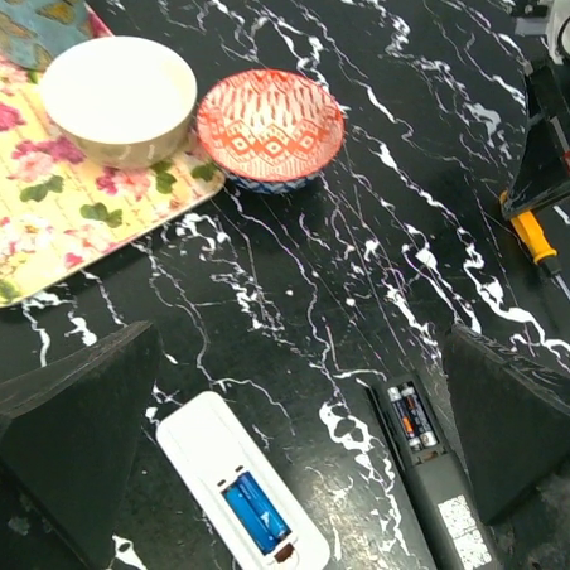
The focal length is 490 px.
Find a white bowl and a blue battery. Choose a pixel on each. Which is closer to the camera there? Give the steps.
White bowl: at (119, 93), depth ~ 37.8 cm
Blue battery: at (270, 518), depth ~ 29.8 cm
Compare the depths: 29.8 < 37.8
Closer: blue battery
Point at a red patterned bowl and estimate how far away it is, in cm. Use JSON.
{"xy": [270, 125], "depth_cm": 44.4}
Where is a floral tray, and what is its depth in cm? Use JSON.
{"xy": [20, 211], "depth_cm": 39.1}
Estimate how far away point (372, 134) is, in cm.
47.4
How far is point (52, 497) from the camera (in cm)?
8.7
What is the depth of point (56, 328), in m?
0.357
